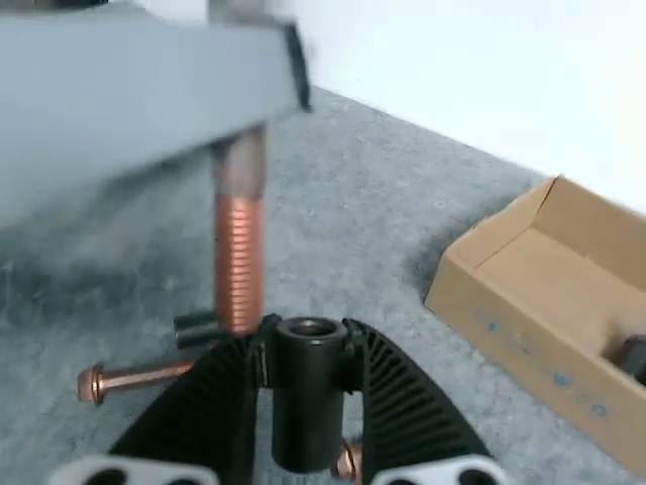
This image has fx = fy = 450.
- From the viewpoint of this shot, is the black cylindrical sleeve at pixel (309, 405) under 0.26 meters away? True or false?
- True
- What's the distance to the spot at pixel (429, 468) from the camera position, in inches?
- The spot at pixel (429, 468) sits about 3.0 inches away.
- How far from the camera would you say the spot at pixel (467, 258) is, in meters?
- About 0.315 meters from the camera.
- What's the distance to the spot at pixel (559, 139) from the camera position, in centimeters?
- Maybe 44.2 centimeters.
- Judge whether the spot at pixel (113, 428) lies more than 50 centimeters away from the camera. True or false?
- False
